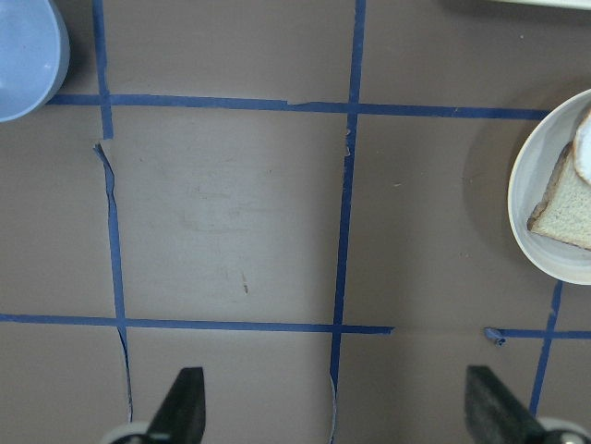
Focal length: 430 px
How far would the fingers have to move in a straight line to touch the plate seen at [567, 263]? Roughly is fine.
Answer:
About 0.39 meters straight-line.
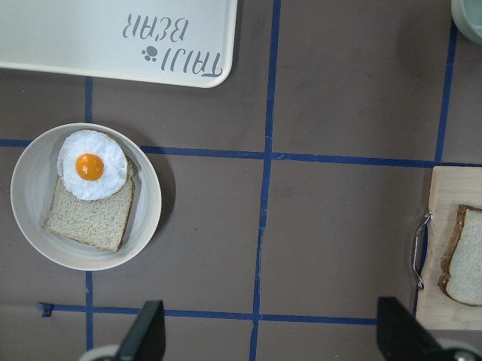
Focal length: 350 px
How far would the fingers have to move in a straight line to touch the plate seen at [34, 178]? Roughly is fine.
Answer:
About 0.43 meters straight-line.
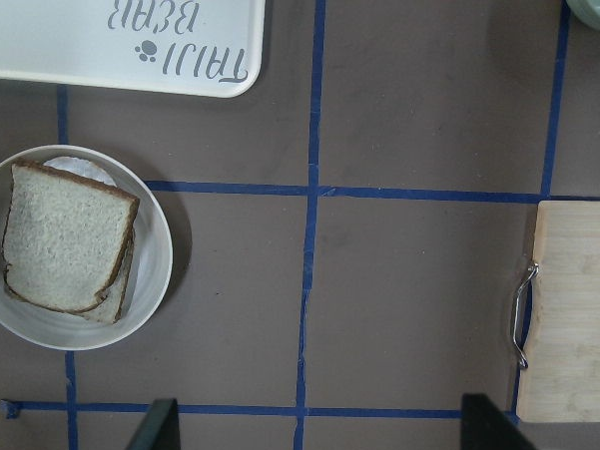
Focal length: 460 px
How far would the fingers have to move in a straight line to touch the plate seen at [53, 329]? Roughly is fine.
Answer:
About 0.40 meters straight-line.
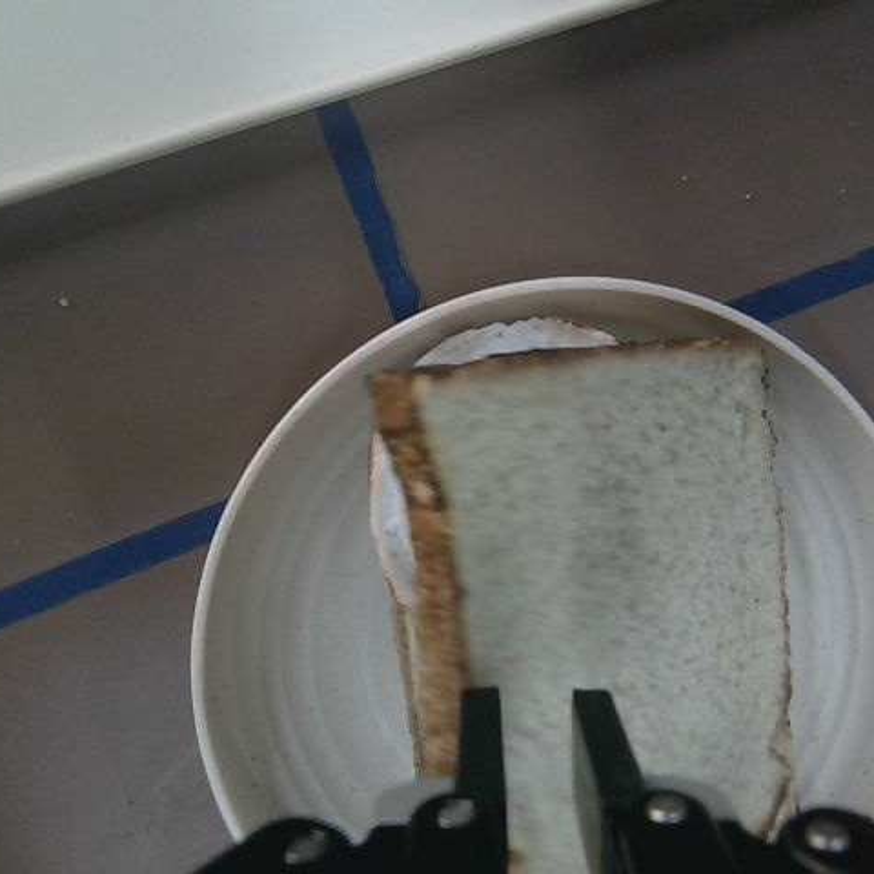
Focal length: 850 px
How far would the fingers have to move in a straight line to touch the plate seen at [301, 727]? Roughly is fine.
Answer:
About 0.09 meters straight-line.
